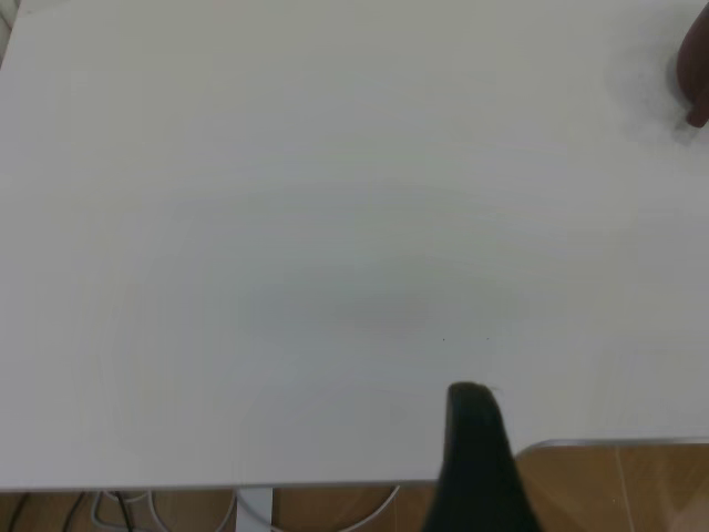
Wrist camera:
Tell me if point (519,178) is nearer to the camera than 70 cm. Yes.
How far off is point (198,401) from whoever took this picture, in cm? Around 47.1 cm.
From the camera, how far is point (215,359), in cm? Around 48.3 cm.
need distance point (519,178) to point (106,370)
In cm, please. Around 34.3 cm.
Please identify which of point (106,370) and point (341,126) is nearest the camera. Point (106,370).
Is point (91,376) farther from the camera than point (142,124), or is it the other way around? Point (142,124).
